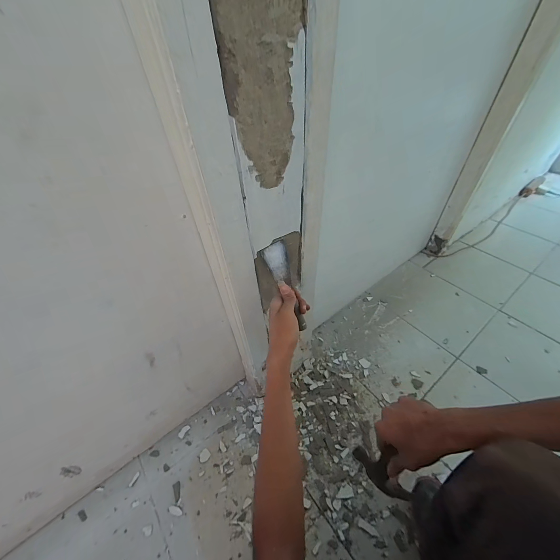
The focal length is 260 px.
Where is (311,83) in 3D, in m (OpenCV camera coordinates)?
(0.038, -0.235, 0.306)

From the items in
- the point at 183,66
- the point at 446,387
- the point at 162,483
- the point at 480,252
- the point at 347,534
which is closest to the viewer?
the point at 183,66

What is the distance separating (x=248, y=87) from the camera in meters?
0.268

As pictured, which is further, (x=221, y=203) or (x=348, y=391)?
(x=348, y=391)

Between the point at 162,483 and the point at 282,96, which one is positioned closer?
the point at 282,96

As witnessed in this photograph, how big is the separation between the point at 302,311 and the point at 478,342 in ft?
2.492

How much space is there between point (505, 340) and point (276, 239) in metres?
0.919

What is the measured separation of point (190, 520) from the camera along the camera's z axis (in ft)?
1.933

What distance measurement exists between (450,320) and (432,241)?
0.406m

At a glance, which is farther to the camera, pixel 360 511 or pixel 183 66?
pixel 360 511

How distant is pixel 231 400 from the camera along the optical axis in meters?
0.767

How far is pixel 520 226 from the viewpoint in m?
1.306

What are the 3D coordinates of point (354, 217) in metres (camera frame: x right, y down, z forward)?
(0.221, -0.187, 0.761)

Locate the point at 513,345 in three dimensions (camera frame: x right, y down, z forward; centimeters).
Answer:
(76.9, 21.7, 84.5)

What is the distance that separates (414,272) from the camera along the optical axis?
1.099 m

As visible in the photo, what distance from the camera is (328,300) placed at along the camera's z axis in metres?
0.851

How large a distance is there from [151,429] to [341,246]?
0.713 metres

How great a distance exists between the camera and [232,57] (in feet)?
0.804

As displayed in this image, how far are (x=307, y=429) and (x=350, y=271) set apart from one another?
0.479 meters

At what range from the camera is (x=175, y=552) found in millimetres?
555

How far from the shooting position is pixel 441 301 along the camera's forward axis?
98.6 cm

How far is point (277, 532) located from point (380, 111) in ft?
2.819

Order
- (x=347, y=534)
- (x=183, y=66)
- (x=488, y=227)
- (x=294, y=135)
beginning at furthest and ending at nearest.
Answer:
1. (x=488, y=227)
2. (x=347, y=534)
3. (x=294, y=135)
4. (x=183, y=66)
